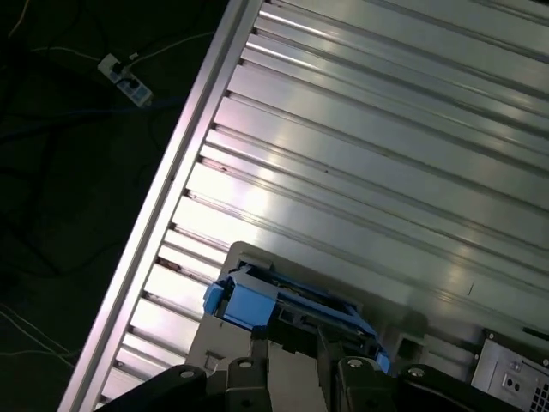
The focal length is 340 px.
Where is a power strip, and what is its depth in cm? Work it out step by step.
Pixel: (140, 93)
Opposite edges: (103, 60), (149, 103)
Span in the image = sqrt((149 - 103)^2 + (103 - 60)^2) = 63 px
True span: about 24.2 cm
Depth = focal length * true span / span in the image = 340 * 24.2 / 63 = 130.6 cm
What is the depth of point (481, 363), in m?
0.336
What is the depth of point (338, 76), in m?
0.378
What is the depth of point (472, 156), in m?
0.363
